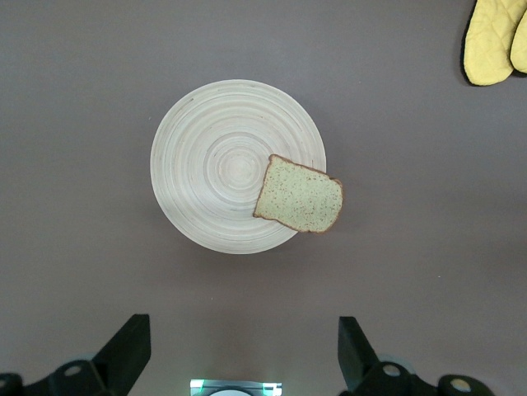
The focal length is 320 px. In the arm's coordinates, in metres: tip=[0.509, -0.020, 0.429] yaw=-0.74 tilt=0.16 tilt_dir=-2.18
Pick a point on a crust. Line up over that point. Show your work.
Crust: pixel (300, 165)
Where the gripper would land: (255, 178)
Gap right in the image: about 0.080 m
Gap up in the image: about 0.027 m
Image right, in the arm's axes = (cos(yaw), sin(yaw)) = (cos(-0.74), sin(-0.74)) = (0.738, -0.674)
Image up, in the arm's axes = (-sin(yaw), cos(yaw)) = (0.674, 0.738)
Move = gap right * image right + gap up * image up = 0.080 * (0.738, -0.674) + 0.027 * (0.674, 0.738) = (0.077, -0.034) m
New position = tip + move = (0.509, -0.020) + (0.077, -0.034) = (0.586, -0.054) m
Distance to move = sqrt(0.077^2 + (-0.034)^2) = 0.084 m
Lined up before moving (within 0.02 m)? 0.084 >= 0.02, so no
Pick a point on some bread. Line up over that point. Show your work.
Bread: pixel (300, 197)
Where the gripper would land: (255, 178)
Gap right in the image: about 0.079 m
Gap up in the image: about -0.028 m
Image right, in the arm's axes = (cos(yaw), sin(yaw)) = (cos(-0.74), sin(-0.74)) = (0.738, -0.674)
Image up, in the arm's axes = (-sin(yaw), cos(yaw)) = (0.674, 0.738)
Move = gap right * image right + gap up * image up = 0.079 * (0.738, -0.674) + (-0.028) * (0.674, 0.738) = (0.039, -0.074) m
New position = tip + move = (0.509, -0.020) + (0.039, -0.074) = (0.548, -0.094) m
Distance to move = sqrt(0.039^2 + (-0.074)^2) = 0.084 m
Lined up before moving (within 0.02 m)? 0.084 >= 0.02, so no
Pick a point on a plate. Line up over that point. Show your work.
Plate: pixel (216, 139)
Where the gripper would land: (255, 178)
Gap right in the image: about -0.065 m
Gap up in the image: about 0.071 m
Image right, in the arm's axes = (cos(yaw), sin(yaw)) = (cos(-0.74), sin(-0.74)) = (0.738, -0.674)
Image up, in the arm's axes = (-sin(yaw), cos(yaw)) = (0.674, 0.738)
Move = gap right * image right + gap up * image up = -0.065 * (0.738, -0.674) + 0.071 * (0.674, 0.738) = (0.000, 0.096) m
New position = tip + move = (0.509, -0.020) + (0.000, 0.096) = (0.509, 0.076) m
Distance to move = sqrt(0.000^2 + 0.096^2) = 0.096 m
Lined up before moving (within 0.02 m)? 0.096 >= 0.02, so no
